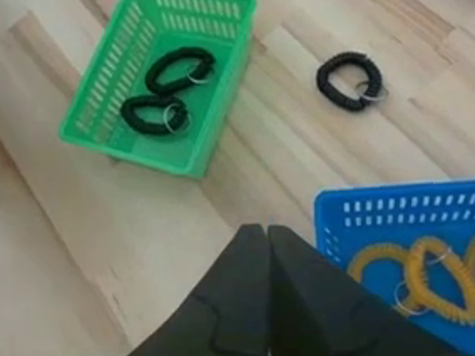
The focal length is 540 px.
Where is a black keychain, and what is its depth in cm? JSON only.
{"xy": [350, 59], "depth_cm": 43.2}
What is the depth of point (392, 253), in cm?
36.9
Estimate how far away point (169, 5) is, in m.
0.463
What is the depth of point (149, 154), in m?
0.447
